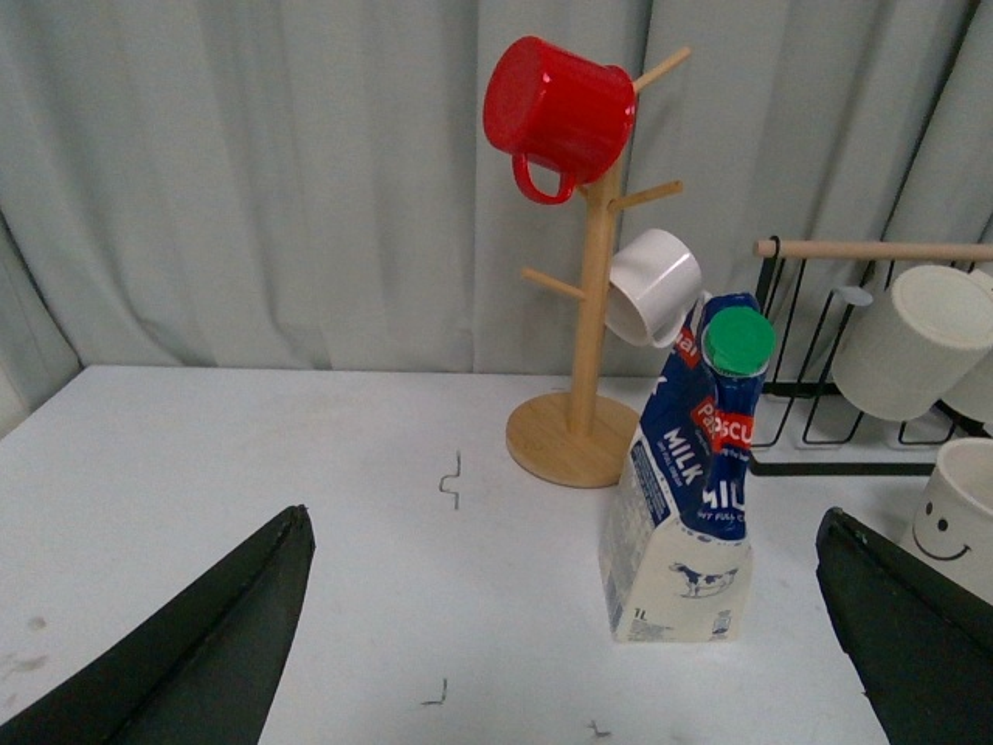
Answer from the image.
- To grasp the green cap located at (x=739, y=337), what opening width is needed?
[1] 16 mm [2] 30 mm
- 2
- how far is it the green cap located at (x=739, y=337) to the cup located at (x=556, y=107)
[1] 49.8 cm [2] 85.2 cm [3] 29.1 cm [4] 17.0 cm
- 4
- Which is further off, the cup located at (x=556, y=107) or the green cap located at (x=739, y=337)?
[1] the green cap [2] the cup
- 2
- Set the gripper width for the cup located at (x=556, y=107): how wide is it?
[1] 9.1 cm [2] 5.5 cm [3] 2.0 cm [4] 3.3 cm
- 1
